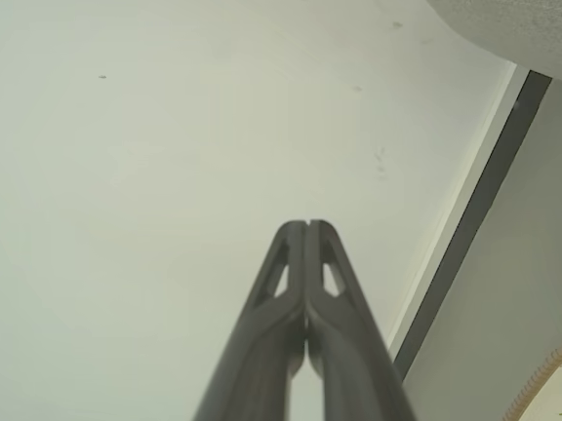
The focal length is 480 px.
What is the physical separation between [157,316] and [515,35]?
2.118 feet

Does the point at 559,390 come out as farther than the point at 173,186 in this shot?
No

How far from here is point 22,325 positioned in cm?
74.8

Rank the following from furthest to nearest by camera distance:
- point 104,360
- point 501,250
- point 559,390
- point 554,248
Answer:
1. point 104,360
2. point 501,250
3. point 554,248
4. point 559,390

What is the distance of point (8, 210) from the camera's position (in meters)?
0.659

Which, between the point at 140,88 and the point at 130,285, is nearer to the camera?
the point at 140,88

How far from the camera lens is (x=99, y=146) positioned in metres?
0.630

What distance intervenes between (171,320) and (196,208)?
0.682 ft

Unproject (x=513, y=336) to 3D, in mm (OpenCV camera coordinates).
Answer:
(337, 184, 650)

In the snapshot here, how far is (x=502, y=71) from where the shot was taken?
61.9cm

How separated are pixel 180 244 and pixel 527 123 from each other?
1.758 feet

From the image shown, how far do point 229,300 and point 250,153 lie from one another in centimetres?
25.0

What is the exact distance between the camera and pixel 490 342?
691 millimetres

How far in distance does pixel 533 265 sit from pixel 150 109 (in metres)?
0.558

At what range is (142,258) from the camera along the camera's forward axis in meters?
0.713

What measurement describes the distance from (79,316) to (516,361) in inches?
25.89

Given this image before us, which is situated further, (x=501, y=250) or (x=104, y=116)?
(x=501, y=250)

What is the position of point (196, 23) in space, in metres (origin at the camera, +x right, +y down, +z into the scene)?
(-0.099, -0.221, 0.570)

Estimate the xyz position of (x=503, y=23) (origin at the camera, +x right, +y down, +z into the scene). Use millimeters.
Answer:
(151, -127, 307)

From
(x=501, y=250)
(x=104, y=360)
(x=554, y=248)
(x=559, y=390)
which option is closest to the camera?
(x=559, y=390)

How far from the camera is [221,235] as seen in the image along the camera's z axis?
704mm

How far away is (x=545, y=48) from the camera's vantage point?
0.285 metres

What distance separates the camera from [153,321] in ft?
2.515
